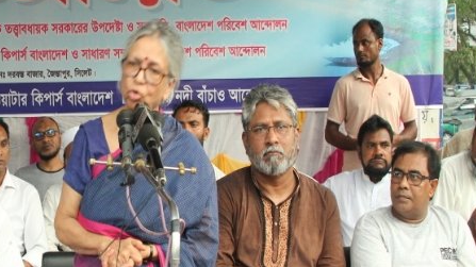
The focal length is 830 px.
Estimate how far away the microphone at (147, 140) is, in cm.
194.1
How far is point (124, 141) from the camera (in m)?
2.008
